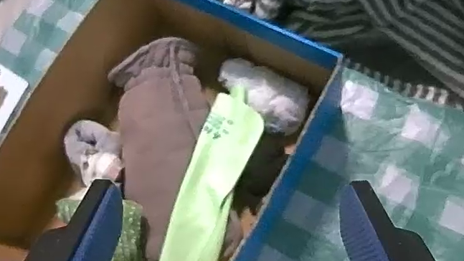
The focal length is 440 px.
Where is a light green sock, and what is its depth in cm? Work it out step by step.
Position in the image: (232, 127)
Edge pixels: (185, 174), (232, 190)
Apparent size = √((232 - 185)² + (190 - 174)²) = 50 px
Real size ≈ 4.4 cm
Depth = focal length · real size / apparent size = 440 · 4.4 / 50 = 38.7 cm
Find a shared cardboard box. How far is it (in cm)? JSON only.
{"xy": [8, 205], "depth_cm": 38.4}
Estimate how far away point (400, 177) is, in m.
0.379
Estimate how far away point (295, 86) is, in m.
0.394
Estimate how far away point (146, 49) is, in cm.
40.8
